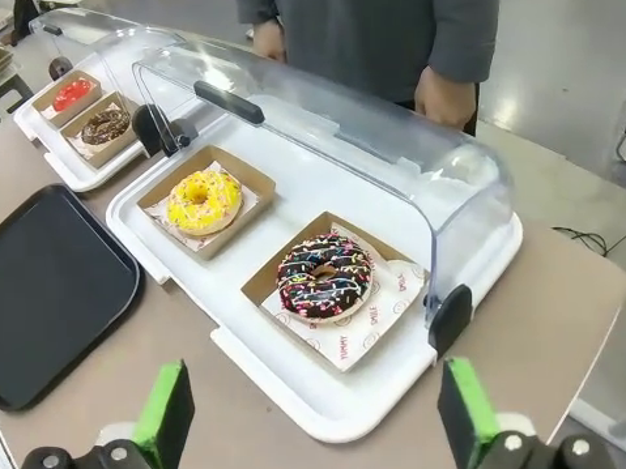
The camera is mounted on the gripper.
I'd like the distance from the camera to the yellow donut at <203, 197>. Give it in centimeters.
56.9 cm
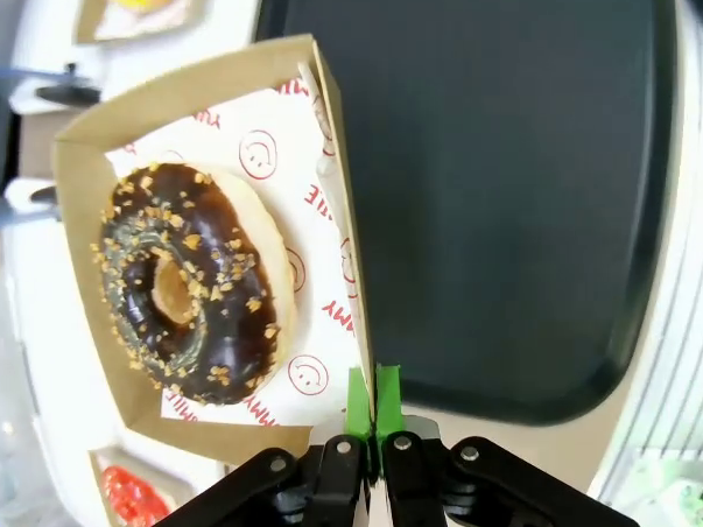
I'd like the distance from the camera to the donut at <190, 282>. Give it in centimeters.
12.6 cm
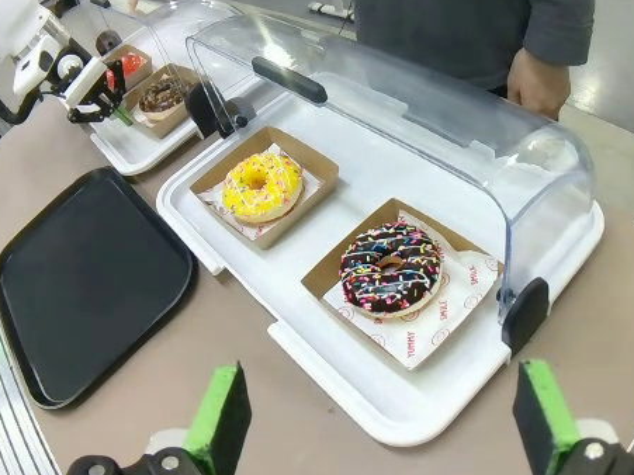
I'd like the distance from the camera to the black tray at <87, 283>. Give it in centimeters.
60.6 cm
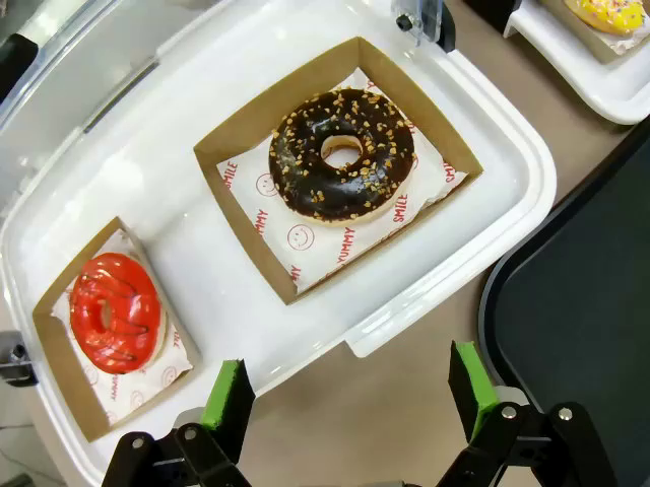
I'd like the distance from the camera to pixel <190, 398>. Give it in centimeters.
24.5 cm
